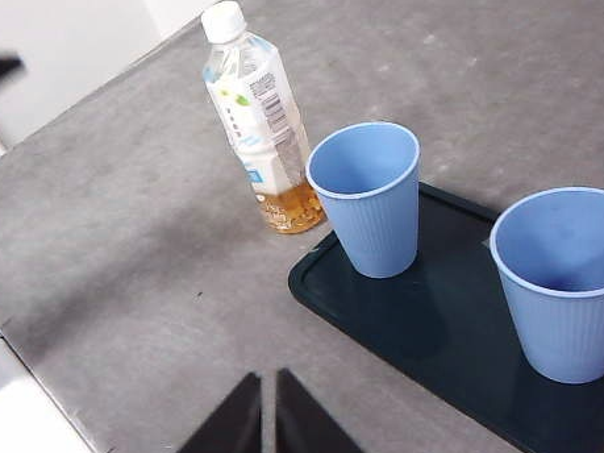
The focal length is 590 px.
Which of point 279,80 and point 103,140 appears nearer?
point 279,80

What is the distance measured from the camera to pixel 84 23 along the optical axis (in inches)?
56.12

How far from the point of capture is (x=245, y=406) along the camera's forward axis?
0.102m

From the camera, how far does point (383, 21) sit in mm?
785

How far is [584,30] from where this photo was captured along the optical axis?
0.650 meters

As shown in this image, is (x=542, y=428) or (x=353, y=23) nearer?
(x=542, y=428)

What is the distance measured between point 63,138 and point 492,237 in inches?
25.63

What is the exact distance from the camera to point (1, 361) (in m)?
0.550

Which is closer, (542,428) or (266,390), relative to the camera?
(542,428)

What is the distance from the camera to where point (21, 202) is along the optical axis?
72.7 centimetres

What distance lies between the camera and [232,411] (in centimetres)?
10.0

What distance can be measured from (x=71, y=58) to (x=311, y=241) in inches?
45.01

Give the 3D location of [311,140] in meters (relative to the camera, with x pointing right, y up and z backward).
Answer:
(0.010, 0.094, -0.653)

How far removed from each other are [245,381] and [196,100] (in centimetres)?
70.7

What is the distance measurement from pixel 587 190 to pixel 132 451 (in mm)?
360

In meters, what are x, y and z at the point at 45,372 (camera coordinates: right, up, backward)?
(-0.230, -0.131, -0.518)

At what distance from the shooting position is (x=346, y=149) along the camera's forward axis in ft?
1.535

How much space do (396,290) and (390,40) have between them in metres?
0.393

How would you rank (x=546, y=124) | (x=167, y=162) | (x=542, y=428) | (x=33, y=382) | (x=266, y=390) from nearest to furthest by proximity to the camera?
(x=542, y=428), (x=266, y=390), (x=33, y=382), (x=546, y=124), (x=167, y=162)

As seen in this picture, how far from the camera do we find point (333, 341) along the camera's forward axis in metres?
0.461

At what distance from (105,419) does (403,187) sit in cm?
29.5

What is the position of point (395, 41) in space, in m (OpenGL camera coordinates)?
(0.113, 0.225, -0.743)

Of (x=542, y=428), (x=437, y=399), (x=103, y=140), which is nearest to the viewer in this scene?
(x=542, y=428)
